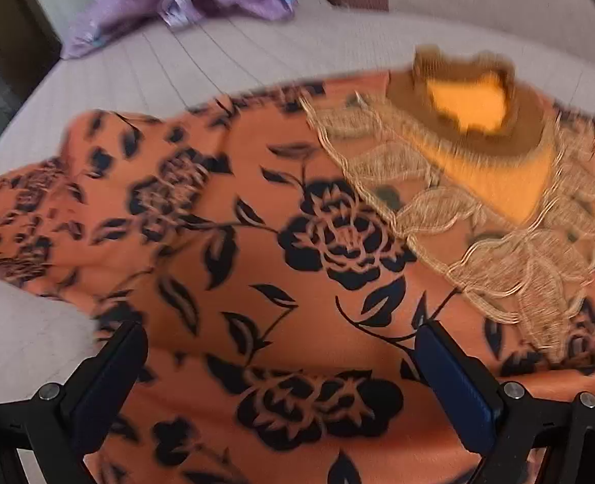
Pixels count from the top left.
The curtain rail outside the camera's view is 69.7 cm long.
1. Am I right that the point at (425, 66) is closer to the camera than the point at (313, 64), or not?
Yes
2. In the actual world, the point at (50, 191) is how far from the spot at (260, 50)?
Somewhere around 253mm.
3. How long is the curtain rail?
69.7 cm
4. Tell me the distance between the camera and the spot at (260, 50).
The spot at (260, 50) sits about 289mm away.
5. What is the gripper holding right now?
The gripper isn't holding anything between its fingers.
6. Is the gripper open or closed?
It is open.
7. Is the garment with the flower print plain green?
No, it is orange with a dark floral pattern.
